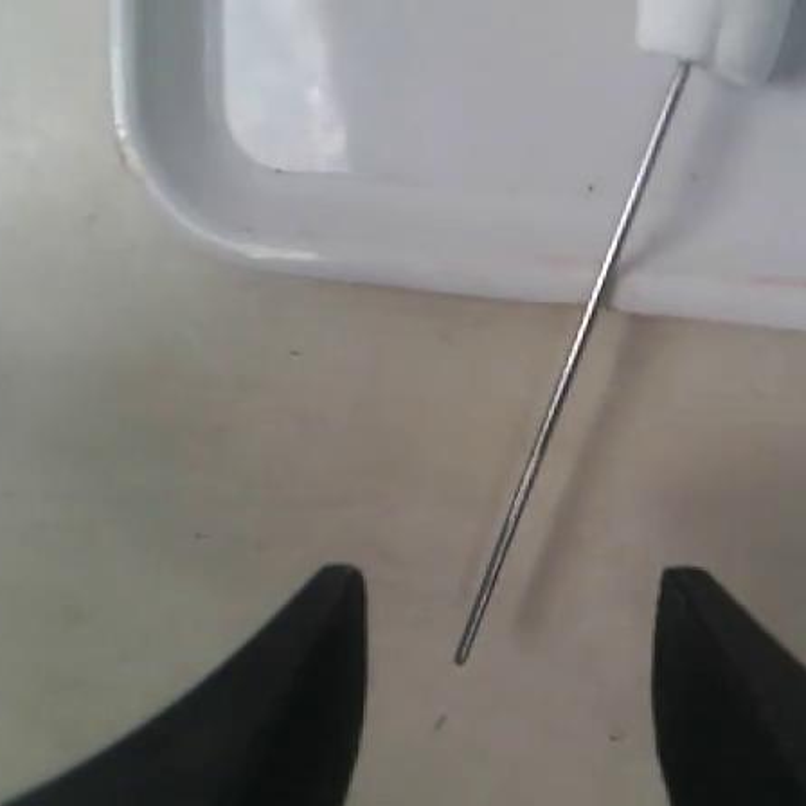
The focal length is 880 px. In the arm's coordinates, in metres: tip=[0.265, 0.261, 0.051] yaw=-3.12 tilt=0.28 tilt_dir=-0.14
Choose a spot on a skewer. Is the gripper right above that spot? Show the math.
Skewer: pixel (553, 414)
Spot straight below the gripper: (596, 461)
Gap right in the picture ≈ -0.009 m
Gap up in the picture ≈ 0.009 m
Picture right, in the arm's axes = (cos(yaw), sin(yaw)) = (cos(-3.12), sin(-3.12)) = (-1.000, -0.022)
Picture up, in the arm's axes = (-sin(yaw), cos(yaw)) = (0.022, -1.000)
Move = gap right × picture right + gap up × picture up = -0.009 × (-1.000, -0.022) + 0.009 × (0.022, -1.000) = (0.009, -0.009) m
Target = tip + move = (0.265, 0.261) + (0.009, -0.009) = (0.274, 0.252) m
Length of the move = √(0.009² + (-0.009)²) = 0.013 m
Lined up (within 0.02 m)? 0.013 < 0.02, so yes
